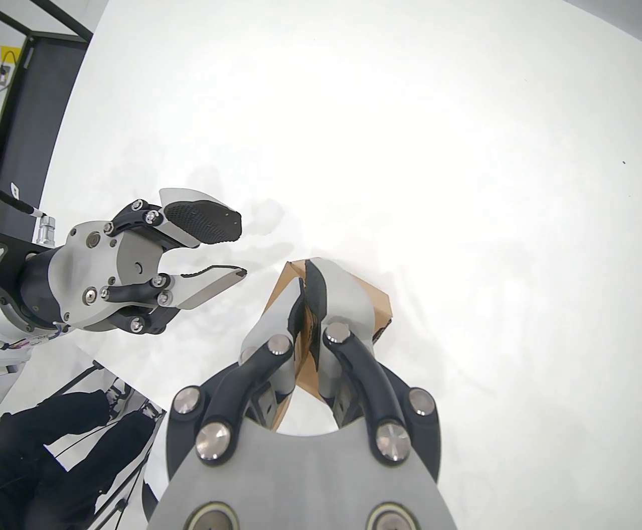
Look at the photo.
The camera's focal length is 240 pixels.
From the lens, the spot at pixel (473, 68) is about 21.4 cm away.
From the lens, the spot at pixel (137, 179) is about 30.0 cm away.
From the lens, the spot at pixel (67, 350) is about 107.9 cm away.
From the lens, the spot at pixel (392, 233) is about 24.1 cm away.
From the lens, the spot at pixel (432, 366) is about 24.0 cm away.
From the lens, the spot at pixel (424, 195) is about 23.2 cm away.
